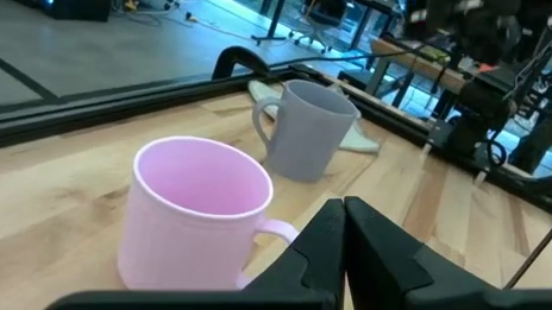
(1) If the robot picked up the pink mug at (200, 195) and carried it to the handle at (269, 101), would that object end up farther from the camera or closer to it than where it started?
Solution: Farther
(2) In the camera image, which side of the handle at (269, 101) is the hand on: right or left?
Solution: Right
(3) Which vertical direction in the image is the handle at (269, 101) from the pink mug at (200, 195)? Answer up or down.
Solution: Up
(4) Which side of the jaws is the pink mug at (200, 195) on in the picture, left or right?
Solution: Left
